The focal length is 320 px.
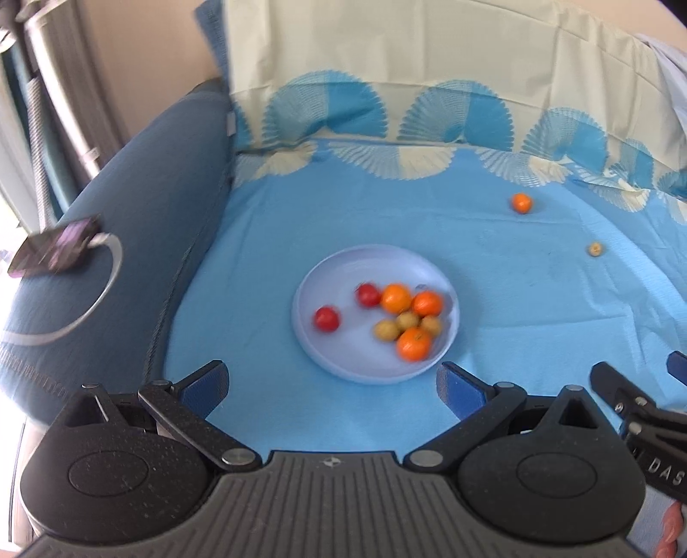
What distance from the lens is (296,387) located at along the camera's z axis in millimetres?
337

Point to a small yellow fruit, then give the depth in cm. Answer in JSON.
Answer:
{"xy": [595, 248], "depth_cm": 42.5}

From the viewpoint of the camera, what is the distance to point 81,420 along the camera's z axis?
0.07 metres

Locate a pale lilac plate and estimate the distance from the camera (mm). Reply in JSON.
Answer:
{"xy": [335, 275], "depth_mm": 420}

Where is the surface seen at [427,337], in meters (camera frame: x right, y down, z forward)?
(0.102, 0.054, 0.339)

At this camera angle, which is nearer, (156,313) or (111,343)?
(111,343)

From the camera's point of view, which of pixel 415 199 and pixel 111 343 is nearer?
pixel 111 343

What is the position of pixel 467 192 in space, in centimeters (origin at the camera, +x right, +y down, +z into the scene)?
(24.4, -17.6, 53.6)

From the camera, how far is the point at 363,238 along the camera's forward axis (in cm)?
47.4

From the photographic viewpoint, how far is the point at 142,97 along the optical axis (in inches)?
27.69

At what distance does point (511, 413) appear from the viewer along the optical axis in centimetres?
7.5

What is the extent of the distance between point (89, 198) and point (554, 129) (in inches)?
35.68

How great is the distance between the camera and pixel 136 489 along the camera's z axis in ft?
0.14

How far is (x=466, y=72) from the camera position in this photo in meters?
0.50

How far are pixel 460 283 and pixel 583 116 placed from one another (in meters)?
0.57

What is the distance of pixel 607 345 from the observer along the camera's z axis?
1.075ft

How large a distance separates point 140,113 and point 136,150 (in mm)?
540

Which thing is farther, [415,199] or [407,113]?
[407,113]

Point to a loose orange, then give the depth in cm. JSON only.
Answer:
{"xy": [521, 203], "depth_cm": 48.4}

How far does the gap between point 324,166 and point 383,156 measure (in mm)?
120
